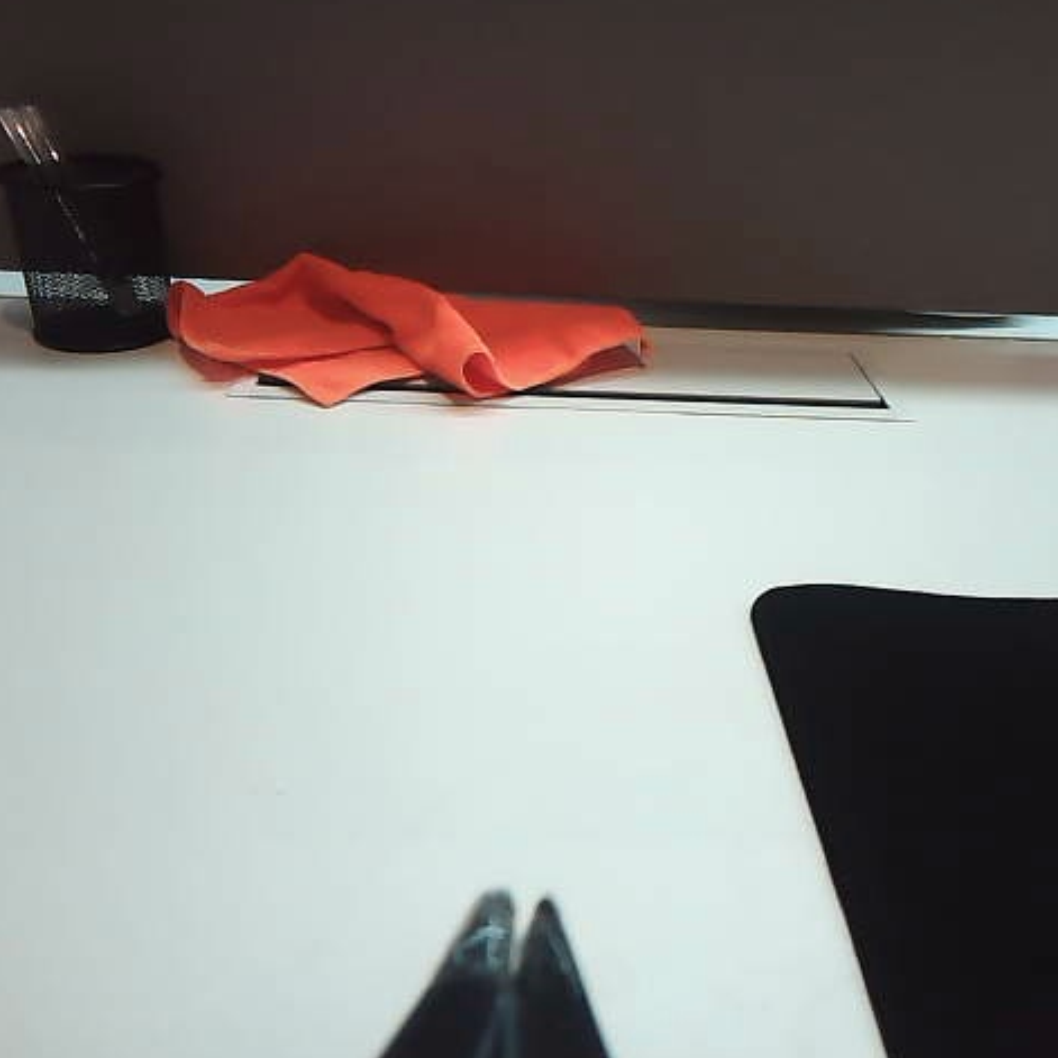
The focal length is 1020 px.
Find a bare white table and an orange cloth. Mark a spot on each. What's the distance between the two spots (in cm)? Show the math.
Bare white table: at (331, 661), depth ≈ 37.2 cm
Orange cloth: at (398, 329), depth ≈ 61.6 cm
Offset in the image plane ≈ 17.1 cm
Depth offset = 61.6 - 37.2 = 24.4 cm
Total distance = √(offset in the image plane² + depth offset²) = √(17.1² + 24.4²) = 29.8 cm
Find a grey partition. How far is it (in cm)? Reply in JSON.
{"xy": [666, 144], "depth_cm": 64.9}
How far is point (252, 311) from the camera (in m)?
0.645
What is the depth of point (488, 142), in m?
0.644
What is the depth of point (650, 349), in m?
0.683
